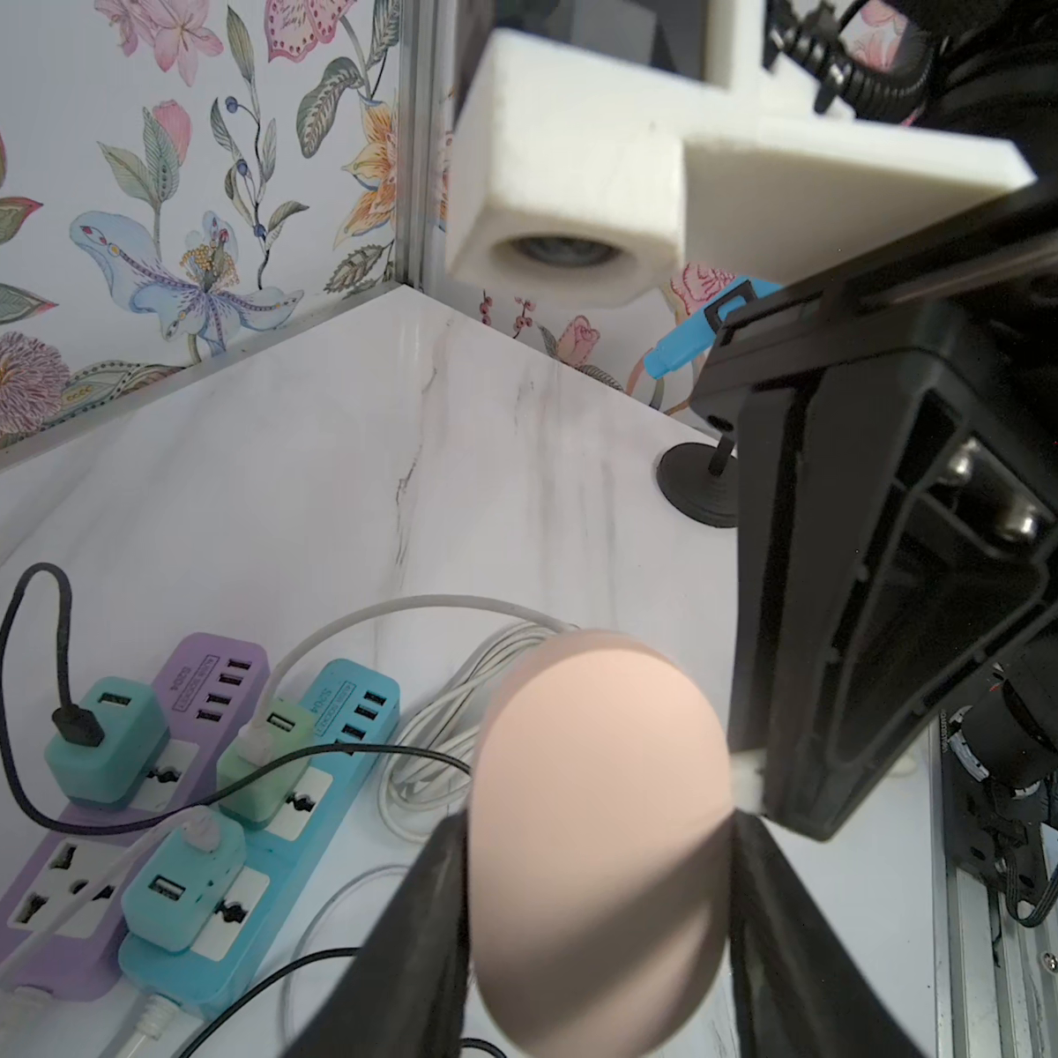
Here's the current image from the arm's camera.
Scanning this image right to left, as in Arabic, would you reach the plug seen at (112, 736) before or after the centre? after
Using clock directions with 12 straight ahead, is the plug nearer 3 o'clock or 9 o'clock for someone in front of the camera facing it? 3 o'clock
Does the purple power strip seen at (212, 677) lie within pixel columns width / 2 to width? no
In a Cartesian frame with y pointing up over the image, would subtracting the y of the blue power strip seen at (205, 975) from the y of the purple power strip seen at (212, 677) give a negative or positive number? positive
